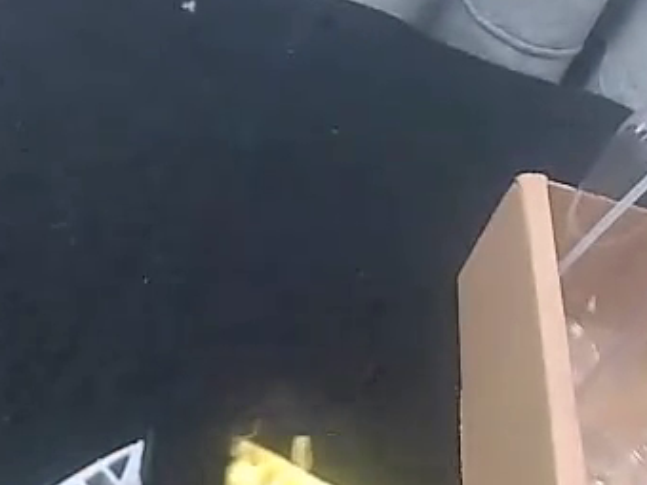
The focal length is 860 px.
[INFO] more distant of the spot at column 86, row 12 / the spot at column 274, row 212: The spot at column 86, row 12.
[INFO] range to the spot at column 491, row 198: 35 centimetres.
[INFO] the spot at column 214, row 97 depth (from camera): 35 centimetres.
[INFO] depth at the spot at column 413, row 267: 31 centimetres.
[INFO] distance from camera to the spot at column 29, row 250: 26 centimetres.
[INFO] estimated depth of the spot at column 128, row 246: 27 centimetres.
